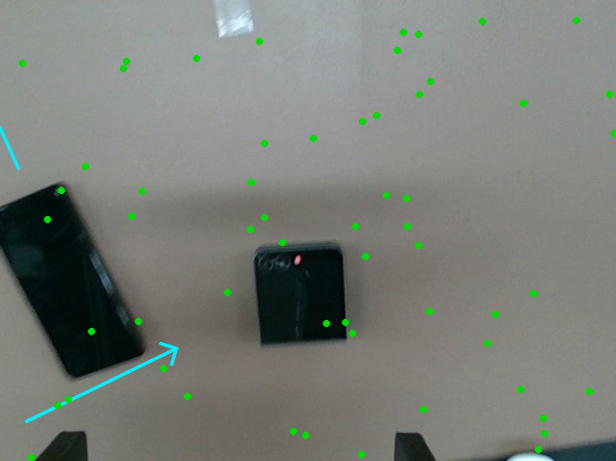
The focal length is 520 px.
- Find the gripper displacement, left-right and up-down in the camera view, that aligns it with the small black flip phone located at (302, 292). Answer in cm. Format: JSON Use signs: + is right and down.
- {"right_cm": 3.2, "down_cm": -0.5}
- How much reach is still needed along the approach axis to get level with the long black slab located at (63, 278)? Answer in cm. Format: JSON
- {"answer_cm": 25.7}
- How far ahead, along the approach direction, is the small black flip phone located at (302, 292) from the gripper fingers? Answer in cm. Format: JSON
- {"answer_cm": 25.3}
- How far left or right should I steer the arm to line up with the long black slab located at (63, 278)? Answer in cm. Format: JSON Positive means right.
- {"right_cm": -16.1}
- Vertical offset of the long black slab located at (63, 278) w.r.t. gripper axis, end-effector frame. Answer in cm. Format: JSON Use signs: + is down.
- {"down_cm": -1.6}
